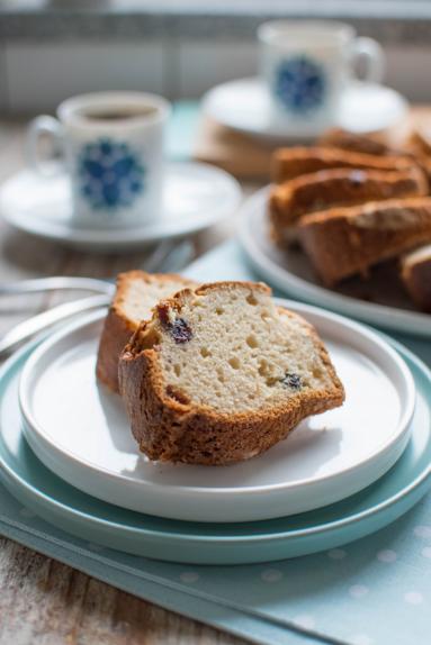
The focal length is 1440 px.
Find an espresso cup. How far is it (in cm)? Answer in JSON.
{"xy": [107, 155], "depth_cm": 79.6}
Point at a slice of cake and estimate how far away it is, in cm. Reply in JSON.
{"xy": [223, 374], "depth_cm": 56.2}
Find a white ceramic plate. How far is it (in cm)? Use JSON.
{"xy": [233, 490], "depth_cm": 52.9}
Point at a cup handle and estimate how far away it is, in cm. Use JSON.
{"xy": [34, 144], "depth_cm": 85.7}
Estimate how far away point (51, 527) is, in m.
0.547
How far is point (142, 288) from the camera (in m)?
0.639
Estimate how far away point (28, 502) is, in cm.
55.0
